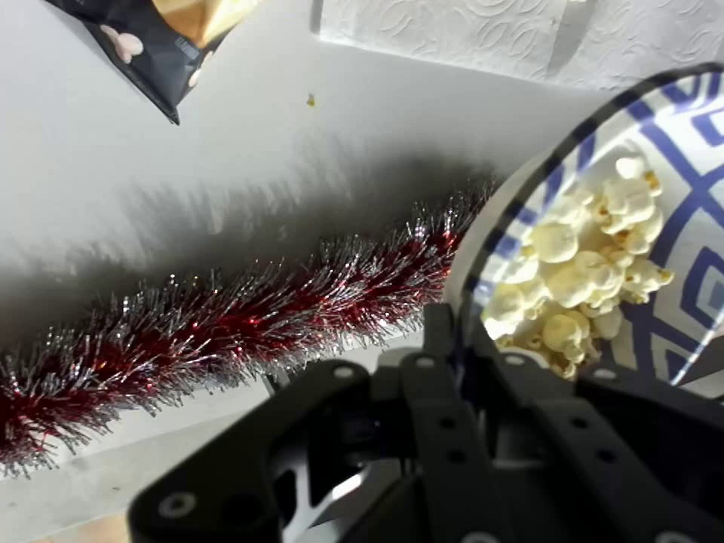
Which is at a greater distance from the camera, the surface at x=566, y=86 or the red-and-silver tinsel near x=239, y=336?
Between the red-and-silver tinsel near x=239, y=336 and the surface at x=566, y=86, the one that lies farther from the camera is the surface at x=566, y=86.
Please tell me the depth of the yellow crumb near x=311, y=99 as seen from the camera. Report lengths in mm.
The yellow crumb near x=311, y=99 has a depth from the camera of 335 mm.
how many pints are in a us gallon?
there are 8 pints in a us gallon.
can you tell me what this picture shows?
a black gripper at the rim of a blue and white patterned bowl of popcorn, with red and silver tinsel, a dark packet and some white embossed paper on a pale surface.
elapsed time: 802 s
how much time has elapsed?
802 seconds
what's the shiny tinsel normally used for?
festive decoration
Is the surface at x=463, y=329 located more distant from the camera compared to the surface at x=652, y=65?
no
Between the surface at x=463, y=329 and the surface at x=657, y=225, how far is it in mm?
Going straight from the surface at x=657, y=225 to the surface at x=463, y=329 covers 83 mm.
